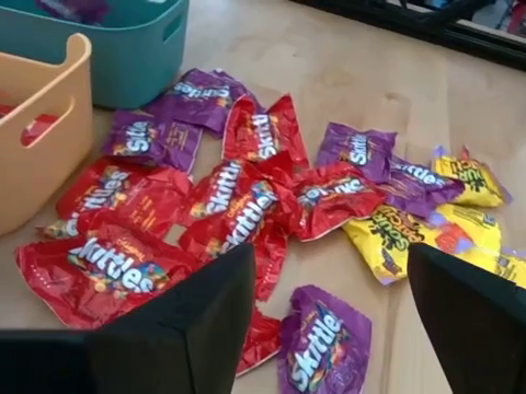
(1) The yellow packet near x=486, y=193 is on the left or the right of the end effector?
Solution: right
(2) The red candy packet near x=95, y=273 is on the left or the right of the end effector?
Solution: left
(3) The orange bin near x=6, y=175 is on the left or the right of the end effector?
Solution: left
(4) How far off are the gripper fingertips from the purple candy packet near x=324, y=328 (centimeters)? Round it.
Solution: about 10 centimeters
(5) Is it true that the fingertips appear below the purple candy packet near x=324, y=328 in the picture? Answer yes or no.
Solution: no
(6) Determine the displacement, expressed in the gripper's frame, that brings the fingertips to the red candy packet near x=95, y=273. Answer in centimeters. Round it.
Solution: 12 centimeters left, 5 centimeters down, 7 centimeters forward
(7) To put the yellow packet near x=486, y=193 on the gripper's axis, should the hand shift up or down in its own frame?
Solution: down
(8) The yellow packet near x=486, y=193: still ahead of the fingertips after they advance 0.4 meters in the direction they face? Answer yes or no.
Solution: no
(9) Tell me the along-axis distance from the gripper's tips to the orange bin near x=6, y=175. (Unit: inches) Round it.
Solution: about 3 inches
